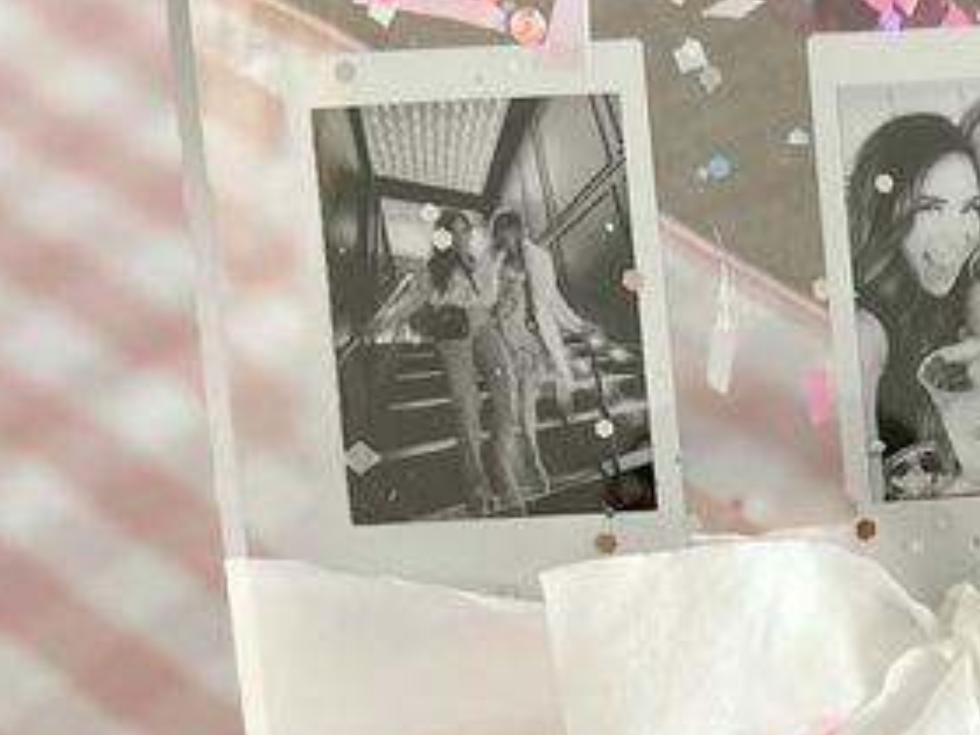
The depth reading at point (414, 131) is 671 millimetres.
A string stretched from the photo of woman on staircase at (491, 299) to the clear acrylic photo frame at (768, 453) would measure 51 millimetres.
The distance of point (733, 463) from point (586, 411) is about 30 millimetres.
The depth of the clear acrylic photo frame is 699 millimetres.
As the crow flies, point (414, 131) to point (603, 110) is 29 millimetres.
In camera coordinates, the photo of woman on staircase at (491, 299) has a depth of 676 millimetres.
